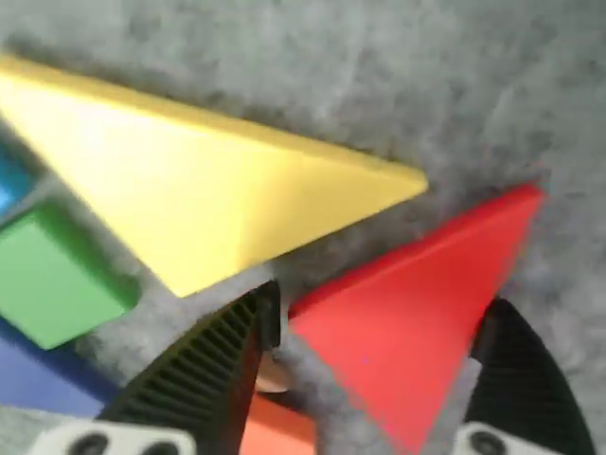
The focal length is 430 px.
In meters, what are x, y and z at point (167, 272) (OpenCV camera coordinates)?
(-0.036, 0.011, 0.108)

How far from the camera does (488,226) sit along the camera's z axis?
0.094 m

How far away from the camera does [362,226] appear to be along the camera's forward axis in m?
0.106

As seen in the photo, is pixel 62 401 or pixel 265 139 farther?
pixel 62 401

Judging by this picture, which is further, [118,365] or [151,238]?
[118,365]

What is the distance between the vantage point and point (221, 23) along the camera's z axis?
8.5cm

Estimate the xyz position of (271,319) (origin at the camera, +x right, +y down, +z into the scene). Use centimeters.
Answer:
(-1.0, 2.4, 11.0)

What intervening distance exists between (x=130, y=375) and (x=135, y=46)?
104 mm

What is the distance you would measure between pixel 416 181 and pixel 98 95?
0.219 feet

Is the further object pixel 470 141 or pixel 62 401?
pixel 62 401

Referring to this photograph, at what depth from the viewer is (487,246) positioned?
0.097 meters

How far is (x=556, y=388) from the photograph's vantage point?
0.278 feet

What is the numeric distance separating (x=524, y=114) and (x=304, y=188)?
49 millimetres

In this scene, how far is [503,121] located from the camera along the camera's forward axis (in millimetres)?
91

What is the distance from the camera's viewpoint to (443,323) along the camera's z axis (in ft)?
0.363

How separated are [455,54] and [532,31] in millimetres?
14

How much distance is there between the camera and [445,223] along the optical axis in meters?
0.104

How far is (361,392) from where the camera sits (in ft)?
0.417

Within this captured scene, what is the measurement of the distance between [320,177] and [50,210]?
68mm

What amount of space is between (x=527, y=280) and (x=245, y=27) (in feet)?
0.299

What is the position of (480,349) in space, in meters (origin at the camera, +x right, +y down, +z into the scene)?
(0.042, 0.030, 0.107)
